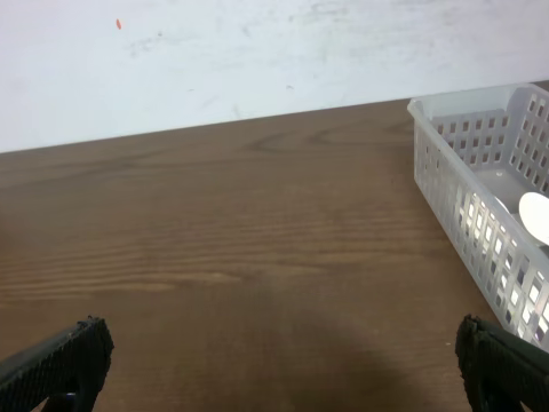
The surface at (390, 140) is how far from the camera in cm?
49.6
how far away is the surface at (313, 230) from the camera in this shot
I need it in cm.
37.0
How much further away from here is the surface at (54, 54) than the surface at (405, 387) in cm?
30.8
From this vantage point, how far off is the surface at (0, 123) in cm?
60.5
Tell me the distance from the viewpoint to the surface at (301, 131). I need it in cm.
55.3
